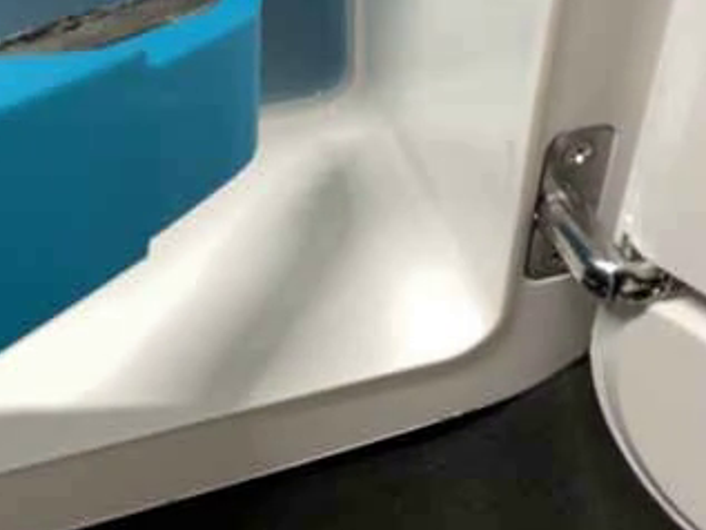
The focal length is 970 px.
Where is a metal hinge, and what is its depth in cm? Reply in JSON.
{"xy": [566, 239], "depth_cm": 16.4}
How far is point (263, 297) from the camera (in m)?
0.20
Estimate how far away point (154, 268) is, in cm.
21.3
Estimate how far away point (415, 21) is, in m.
0.20
